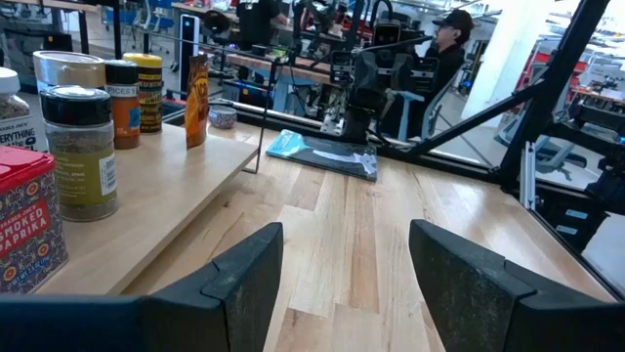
the surface at 517,44 distance from viewpoint	357 centimetres
the surface at 531,113 distance from viewpoint	69 centimetres
the surface at 516,60 distance from viewpoint	358 centimetres
the surface at 592,146 distance from viewpoint	71 centimetres
the surface at 388,162 distance from viewpoint	71 centimetres
the surface at 296,90 distance from viewpoint	219 centimetres
the surface at 107,199 range from camera	28 centimetres
